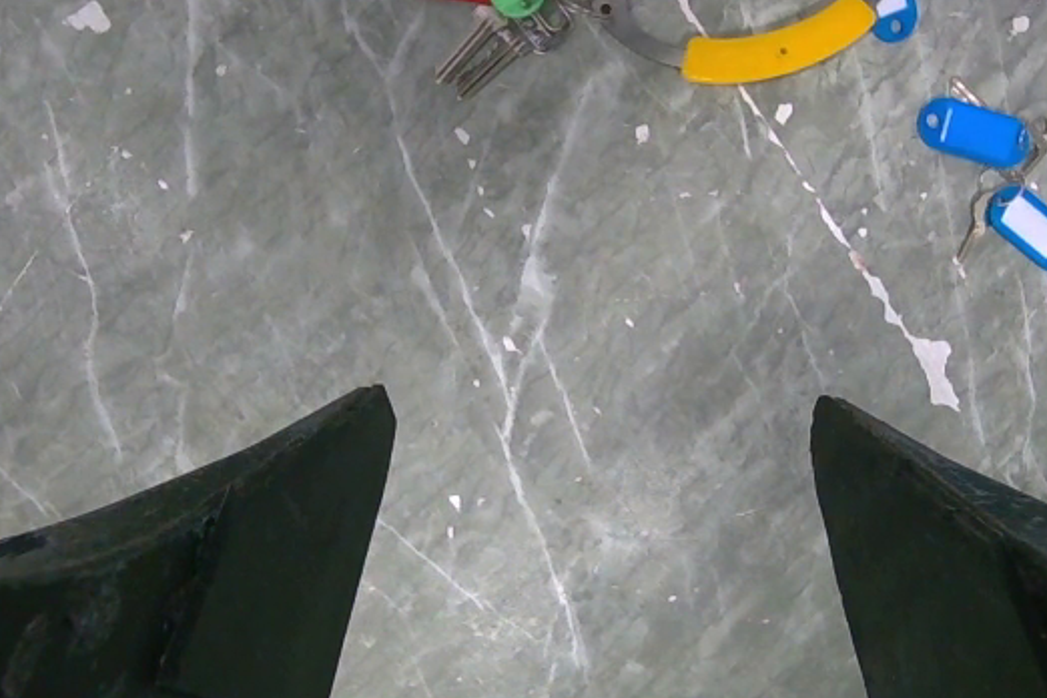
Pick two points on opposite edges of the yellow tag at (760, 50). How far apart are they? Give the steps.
Real size: about 8.2 cm
Endpoints: (682, 74), (874, 16)
Apparent size = sqrt((874 - 682)^2 + (74 - 16)^2) = 201 px
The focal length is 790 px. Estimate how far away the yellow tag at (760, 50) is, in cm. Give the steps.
Depth = focal length * real size / apparent size = 790 * 8.2 / 201 = 32.2 cm
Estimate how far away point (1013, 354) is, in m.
0.348
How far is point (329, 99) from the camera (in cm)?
29.2
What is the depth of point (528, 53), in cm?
30.1
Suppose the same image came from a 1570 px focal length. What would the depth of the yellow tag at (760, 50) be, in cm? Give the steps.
Depth = focal length * real size / apparent size = 1570 * 8.2 / 201 = 64.0 cm
